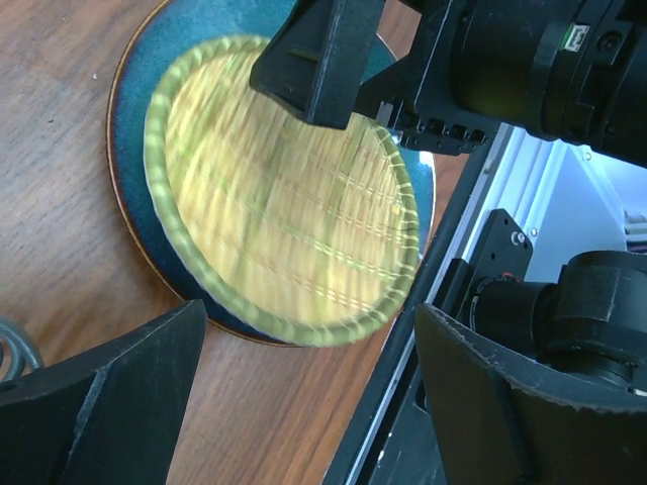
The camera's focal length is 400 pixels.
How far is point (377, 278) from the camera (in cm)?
25.0
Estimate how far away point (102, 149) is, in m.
0.20
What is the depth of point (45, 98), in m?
0.18
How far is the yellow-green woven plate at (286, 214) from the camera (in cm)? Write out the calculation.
Actual size ≈ 17.5 cm
Opposite edges: (151, 102), (405, 295)
Size in the image = √((405 − 151)² + (295 − 102)²) = 319 px
Distance from the camera = focal length × actual size ÷ size in the image = 400 × 17.5 ÷ 319 = 21.9 cm
